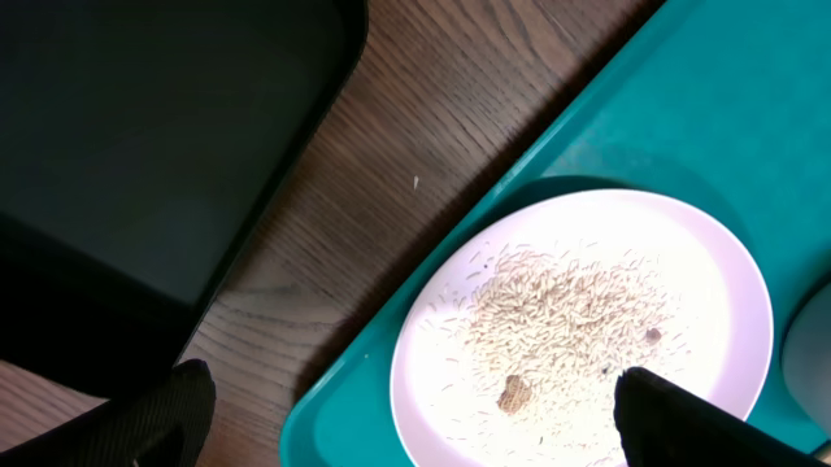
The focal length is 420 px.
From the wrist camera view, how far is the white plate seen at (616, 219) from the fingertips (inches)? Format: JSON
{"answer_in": 5.5}
